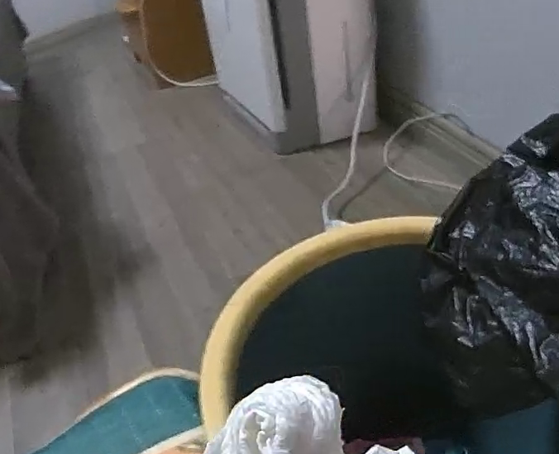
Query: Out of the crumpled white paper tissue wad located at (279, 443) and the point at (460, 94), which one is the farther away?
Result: point at (460, 94)
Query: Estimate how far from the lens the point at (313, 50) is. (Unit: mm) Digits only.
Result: 945
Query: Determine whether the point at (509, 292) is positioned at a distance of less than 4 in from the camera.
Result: nope
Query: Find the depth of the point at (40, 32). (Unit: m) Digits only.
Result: 2.696
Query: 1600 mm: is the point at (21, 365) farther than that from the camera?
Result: nope
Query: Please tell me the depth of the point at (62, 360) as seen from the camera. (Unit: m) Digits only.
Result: 0.658
